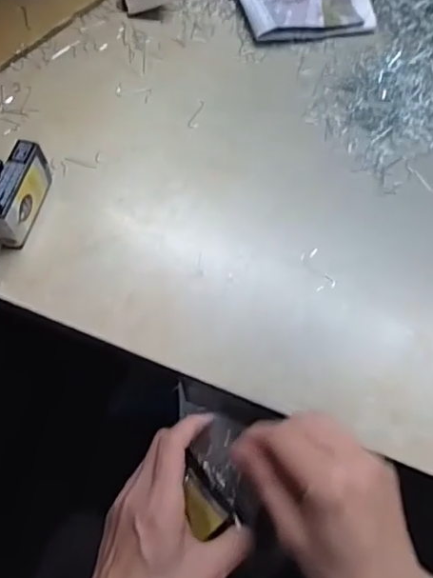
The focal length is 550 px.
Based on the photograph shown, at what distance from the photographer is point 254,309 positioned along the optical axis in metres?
0.457

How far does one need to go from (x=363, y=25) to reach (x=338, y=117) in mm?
134

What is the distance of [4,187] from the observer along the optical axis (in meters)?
0.416

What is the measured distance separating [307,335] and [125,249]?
0.547ft

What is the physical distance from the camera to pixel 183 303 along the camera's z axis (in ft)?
1.485

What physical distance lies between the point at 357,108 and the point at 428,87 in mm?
85

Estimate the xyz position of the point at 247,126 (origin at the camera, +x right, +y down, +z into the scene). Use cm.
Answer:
(3.1, -16.3, 52.6)

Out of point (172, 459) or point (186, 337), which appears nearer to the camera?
point (172, 459)

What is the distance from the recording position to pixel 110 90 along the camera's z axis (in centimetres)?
53.0

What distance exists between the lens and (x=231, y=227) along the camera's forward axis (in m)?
0.483

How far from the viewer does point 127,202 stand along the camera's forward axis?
488 mm

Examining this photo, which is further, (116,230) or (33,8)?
(33,8)

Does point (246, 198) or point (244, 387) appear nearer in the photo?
point (244, 387)

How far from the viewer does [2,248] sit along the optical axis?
0.462 meters

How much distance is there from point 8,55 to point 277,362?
39.7 centimetres

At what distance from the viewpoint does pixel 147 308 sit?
1.474ft

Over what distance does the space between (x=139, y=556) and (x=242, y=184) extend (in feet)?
0.968

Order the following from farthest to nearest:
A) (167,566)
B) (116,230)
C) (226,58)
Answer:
1. (226,58)
2. (116,230)
3. (167,566)

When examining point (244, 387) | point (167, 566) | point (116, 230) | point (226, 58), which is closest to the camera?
point (167, 566)

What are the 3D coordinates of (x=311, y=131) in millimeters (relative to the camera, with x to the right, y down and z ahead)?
(94, -157, 526)

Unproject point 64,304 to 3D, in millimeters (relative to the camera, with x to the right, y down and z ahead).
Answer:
(-121, 8, 447)

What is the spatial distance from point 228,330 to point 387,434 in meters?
0.136

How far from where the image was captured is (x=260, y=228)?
1.590 feet
